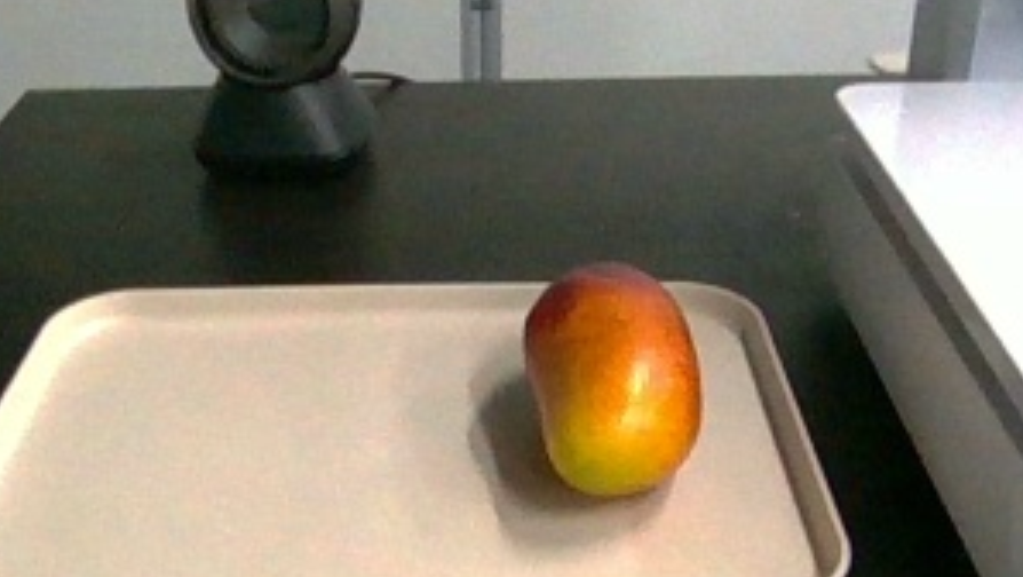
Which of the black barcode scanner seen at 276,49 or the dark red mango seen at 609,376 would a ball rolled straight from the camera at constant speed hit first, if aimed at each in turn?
The dark red mango.
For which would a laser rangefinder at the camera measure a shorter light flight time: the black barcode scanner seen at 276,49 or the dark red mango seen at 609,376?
The dark red mango.
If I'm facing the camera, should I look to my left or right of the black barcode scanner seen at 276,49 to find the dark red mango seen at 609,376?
Left.
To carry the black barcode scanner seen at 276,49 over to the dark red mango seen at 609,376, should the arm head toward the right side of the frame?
Yes.
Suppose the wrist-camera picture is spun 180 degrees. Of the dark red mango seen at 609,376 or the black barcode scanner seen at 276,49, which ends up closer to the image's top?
The dark red mango.
